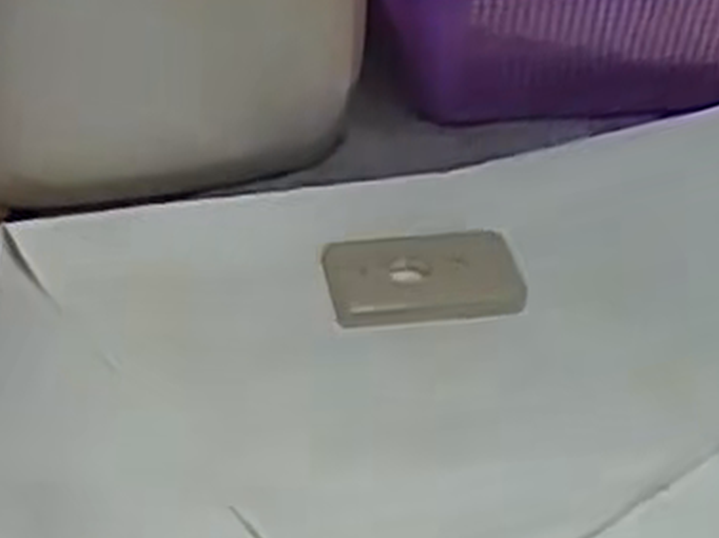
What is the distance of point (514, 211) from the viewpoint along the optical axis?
585 millimetres

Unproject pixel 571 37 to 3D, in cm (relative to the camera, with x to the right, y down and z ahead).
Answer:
(9.8, -10.7, 62.7)

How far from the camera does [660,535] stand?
43.9cm

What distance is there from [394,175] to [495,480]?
0.198 metres

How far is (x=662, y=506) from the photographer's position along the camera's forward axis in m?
0.448

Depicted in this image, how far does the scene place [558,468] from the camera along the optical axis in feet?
1.504

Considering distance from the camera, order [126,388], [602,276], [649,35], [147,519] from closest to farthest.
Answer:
[147,519], [126,388], [602,276], [649,35]

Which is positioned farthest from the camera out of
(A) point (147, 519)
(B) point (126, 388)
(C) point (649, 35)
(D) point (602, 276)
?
(C) point (649, 35)

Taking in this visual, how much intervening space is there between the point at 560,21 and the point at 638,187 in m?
0.086

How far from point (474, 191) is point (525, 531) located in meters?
0.199

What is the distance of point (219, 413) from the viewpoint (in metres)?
0.486

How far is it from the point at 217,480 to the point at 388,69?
246mm

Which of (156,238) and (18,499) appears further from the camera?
(156,238)

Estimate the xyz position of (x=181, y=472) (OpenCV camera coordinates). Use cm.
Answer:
(-6.1, 7.0, 46.5)

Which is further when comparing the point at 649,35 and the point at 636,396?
the point at 649,35

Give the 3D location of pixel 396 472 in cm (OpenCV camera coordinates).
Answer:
(1.3, 6.9, 45.6)

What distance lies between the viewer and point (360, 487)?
44.9 cm

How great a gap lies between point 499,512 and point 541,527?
0.014 meters

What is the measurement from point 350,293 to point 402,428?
0.085 metres

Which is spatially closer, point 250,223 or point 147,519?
point 147,519

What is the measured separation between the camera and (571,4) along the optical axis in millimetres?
607

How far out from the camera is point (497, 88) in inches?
25.39

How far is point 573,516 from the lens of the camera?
0.441m
